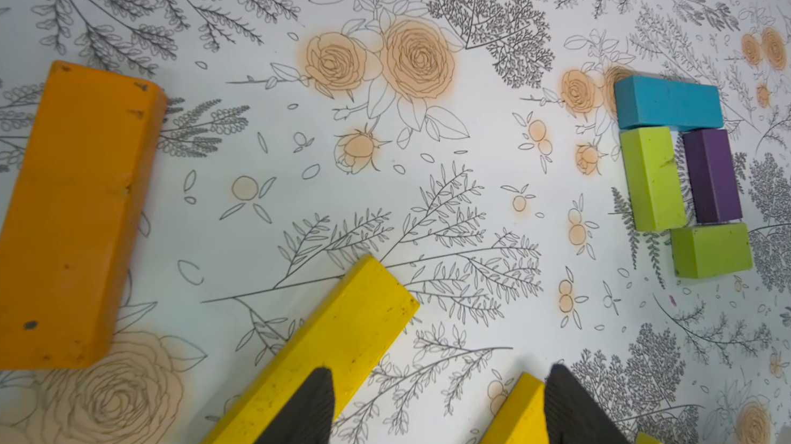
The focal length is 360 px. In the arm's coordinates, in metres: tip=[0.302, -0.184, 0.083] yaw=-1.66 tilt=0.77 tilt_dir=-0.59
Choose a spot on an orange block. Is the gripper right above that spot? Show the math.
Orange block: pixel (66, 216)
Where the gripper would land: (377, 340)
Offset right in the image ≈ -0.100 m
Offset up in the image ≈ 0.042 m
Image right, in the arm's axes = (cos(yaw), sin(yaw)) = (cos(-1.66), sin(-1.66)) = (-0.089, -0.996)
Image up, in the arm's axes = (-sin(yaw), cos(yaw)) = (0.996, -0.089)
Move = offset right × image right + offset up × image up = -0.100 × (-0.089, -0.996) + 0.042 × (0.996, -0.089) = (0.051, 0.096) m
Goal = tip + move = (0.302, -0.184) + (0.051, 0.096) = (0.353, -0.088) m
Distance to move = √(0.051² + 0.096²) = 0.109 m
Lined up (within 0.02 m)? 0.109 ≥ 0.02, so no
